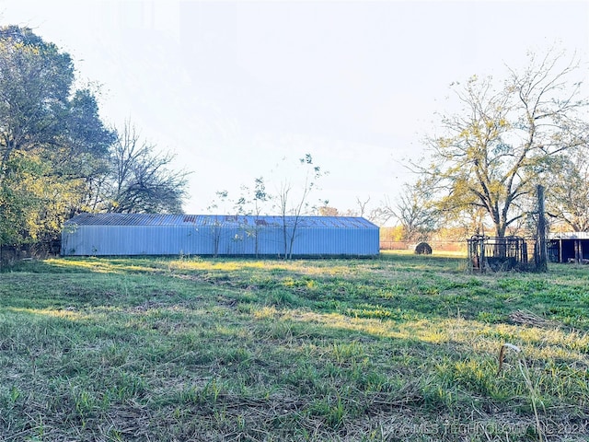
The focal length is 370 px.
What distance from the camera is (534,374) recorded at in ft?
9.70

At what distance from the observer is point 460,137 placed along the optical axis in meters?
20.2

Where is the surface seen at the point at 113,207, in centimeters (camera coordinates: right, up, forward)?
(-1210, 89, 2455)

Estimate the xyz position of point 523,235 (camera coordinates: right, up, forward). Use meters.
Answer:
(11.02, -0.69, 17.69)

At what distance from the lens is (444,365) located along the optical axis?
10.2ft

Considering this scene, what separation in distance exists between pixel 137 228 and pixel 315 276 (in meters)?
14.2

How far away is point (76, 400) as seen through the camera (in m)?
2.45

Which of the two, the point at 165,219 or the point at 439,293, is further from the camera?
the point at 165,219

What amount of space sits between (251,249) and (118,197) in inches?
412

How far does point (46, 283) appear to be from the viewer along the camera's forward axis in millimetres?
8352

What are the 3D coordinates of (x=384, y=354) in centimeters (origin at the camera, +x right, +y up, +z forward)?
(85, -127, 349)

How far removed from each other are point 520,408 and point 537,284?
275 inches

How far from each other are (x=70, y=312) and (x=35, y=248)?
49.7 feet

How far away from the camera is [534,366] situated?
3.19 meters

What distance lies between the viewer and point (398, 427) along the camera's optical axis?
2203mm

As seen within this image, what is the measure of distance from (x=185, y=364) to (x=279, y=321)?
173cm

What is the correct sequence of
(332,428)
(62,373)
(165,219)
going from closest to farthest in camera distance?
(332,428) < (62,373) < (165,219)

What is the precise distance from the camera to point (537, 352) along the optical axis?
3.56 metres

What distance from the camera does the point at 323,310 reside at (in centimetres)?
596

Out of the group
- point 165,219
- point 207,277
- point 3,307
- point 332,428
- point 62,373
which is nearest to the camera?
point 332,428

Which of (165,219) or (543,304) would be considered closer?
(543,304)

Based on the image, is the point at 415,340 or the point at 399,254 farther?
the point at 399,254

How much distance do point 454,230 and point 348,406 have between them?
20670 mm
